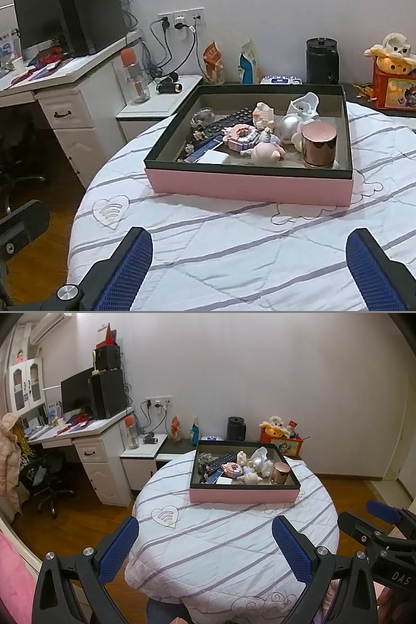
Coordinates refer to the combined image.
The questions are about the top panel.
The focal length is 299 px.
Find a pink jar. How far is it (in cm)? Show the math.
Pixel: (319, 146)
Edge pixels: (301, 144), (336, 144)
Apparent span = 336 - 301 = 35 px
Actual span ≈ 4.4 cm
Distance from the camera = focal length · actual span / apparent span = 299 · 4.4 / 35 = 37.6 cm
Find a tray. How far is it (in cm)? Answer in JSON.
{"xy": [249, 184], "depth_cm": 37.7}
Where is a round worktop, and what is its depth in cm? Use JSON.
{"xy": [230, 283], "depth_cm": 29.8}
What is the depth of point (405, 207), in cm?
34.1
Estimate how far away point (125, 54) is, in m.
1.161
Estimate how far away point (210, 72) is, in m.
1.332
